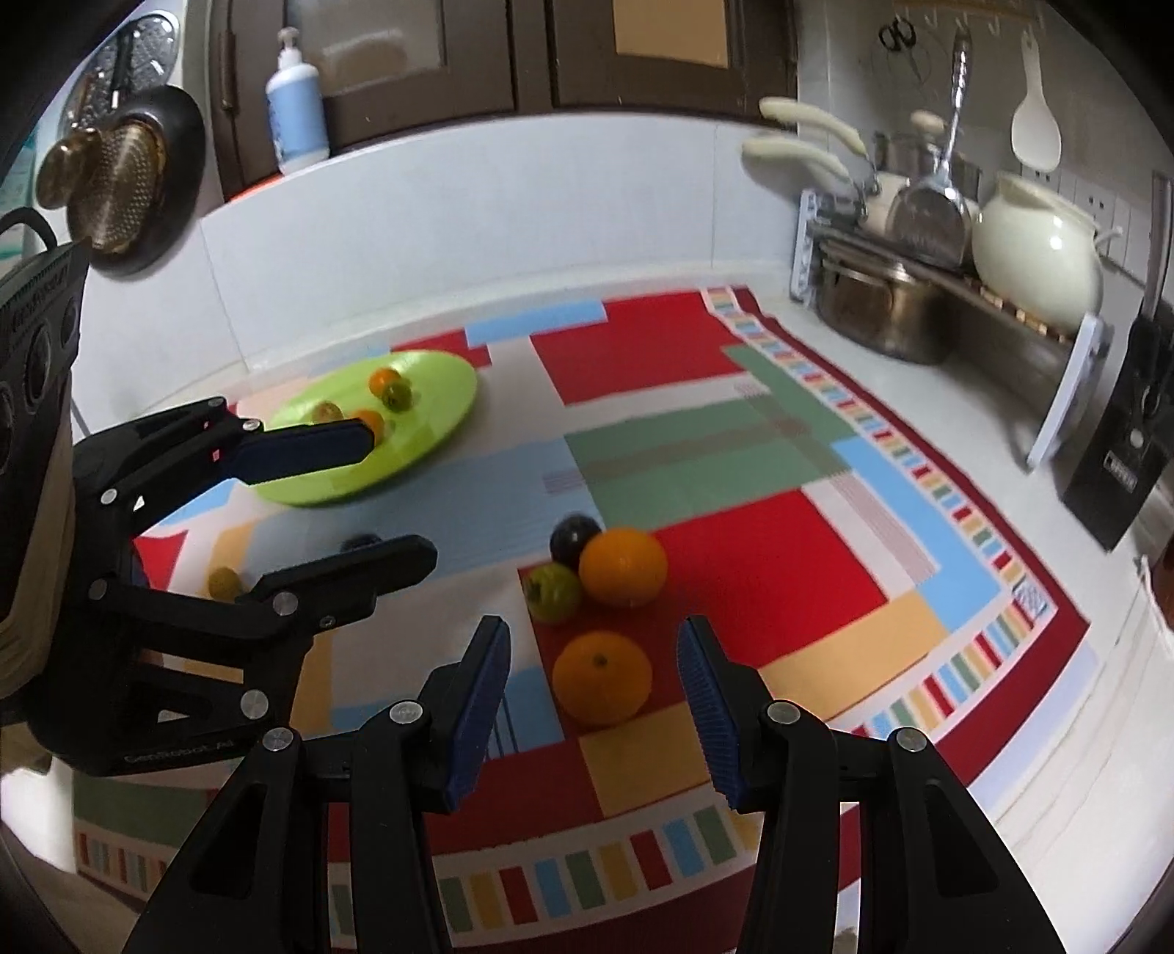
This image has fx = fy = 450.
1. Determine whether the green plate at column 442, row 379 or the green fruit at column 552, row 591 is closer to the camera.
The nearer one is the green fruit.
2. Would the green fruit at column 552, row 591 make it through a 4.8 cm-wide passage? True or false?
True
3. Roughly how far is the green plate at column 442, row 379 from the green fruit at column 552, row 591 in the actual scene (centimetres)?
~25.9 cm
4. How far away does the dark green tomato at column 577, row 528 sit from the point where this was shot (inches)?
Looks like 8.9 in.
